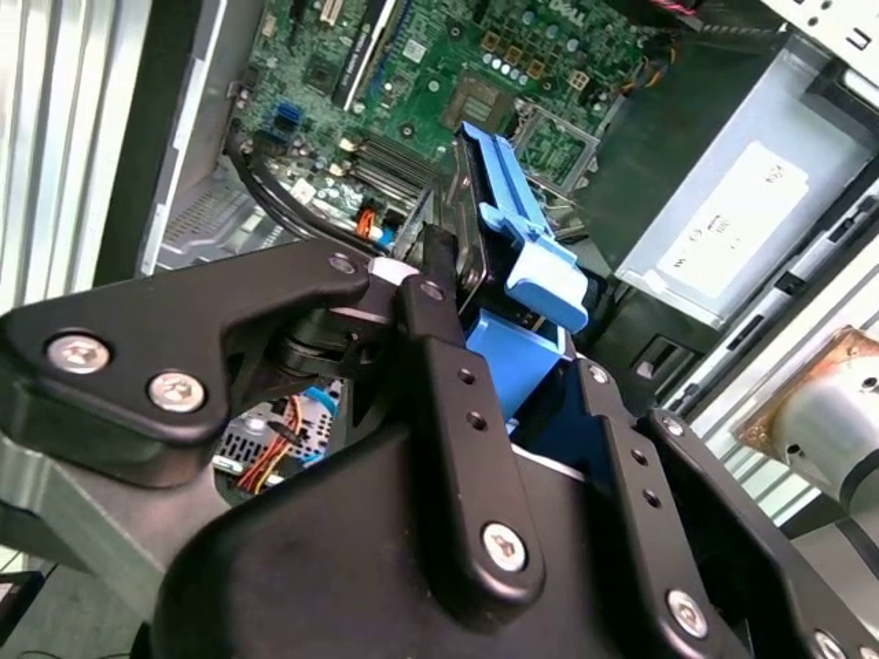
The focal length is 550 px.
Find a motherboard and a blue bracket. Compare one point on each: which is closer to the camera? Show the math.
Motherboard: pixel (556, 74), depth ≈ 38.1 cm
Blue bracket: pixel (547, 282), depth ≈ 13.0 cm
Compare the depths: 13.0 < 38.1
Closer: blue bracket
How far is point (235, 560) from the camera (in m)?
0.055
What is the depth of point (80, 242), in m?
0.474
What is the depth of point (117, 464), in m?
0.063
